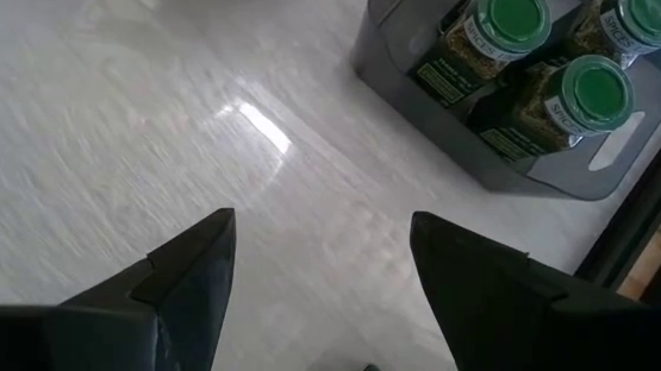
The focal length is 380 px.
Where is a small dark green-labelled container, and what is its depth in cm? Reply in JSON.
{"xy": [568, 104], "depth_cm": 20.8}
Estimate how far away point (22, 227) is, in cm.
27.6
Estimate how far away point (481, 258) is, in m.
0.07
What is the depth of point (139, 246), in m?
0.28
